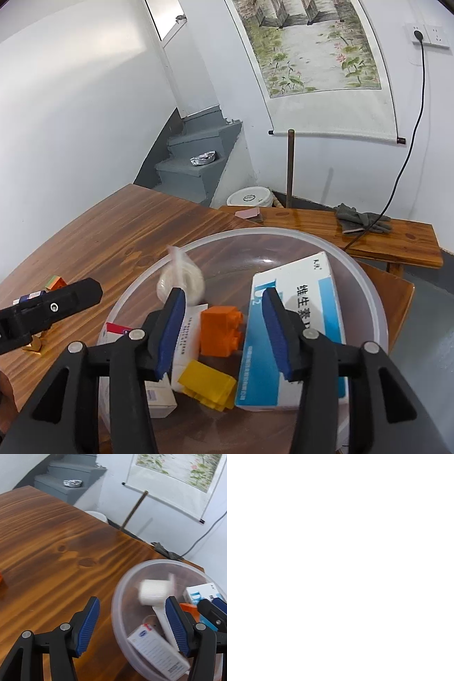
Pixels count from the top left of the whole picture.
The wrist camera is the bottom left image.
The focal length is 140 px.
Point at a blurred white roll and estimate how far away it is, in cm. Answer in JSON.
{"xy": [153, 592], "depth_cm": 19.1}
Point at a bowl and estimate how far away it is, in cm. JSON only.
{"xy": [119, 593], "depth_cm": 17.7}
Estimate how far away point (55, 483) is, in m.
1.087
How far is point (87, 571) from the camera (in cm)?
23.0
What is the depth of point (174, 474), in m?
0.872
